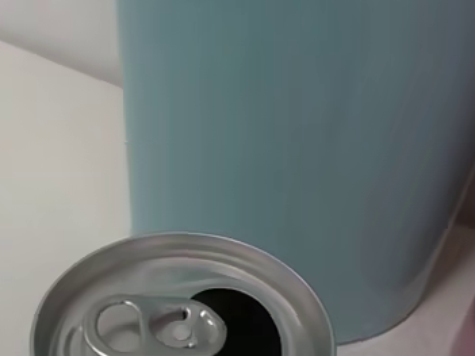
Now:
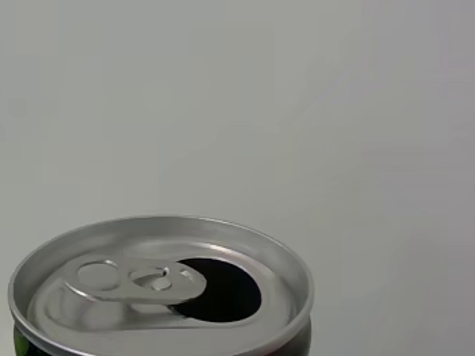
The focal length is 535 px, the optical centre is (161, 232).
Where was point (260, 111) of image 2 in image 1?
out of view
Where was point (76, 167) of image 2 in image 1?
out of view
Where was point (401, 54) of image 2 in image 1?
out of view
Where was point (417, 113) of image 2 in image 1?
out of view
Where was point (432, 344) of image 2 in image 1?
out of view
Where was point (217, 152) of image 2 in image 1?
out of view
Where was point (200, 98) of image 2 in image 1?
out of view
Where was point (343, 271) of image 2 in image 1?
out of view
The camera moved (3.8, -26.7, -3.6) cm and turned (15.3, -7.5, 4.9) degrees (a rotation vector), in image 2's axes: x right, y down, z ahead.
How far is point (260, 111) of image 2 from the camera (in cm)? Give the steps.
In image 1: out of view, so can't triangulate
Depth ≈ 23.4 cm
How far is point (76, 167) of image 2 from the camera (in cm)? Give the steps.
In image 1: out of view, so can't triangulate
Depth ≈ 36.9 cm
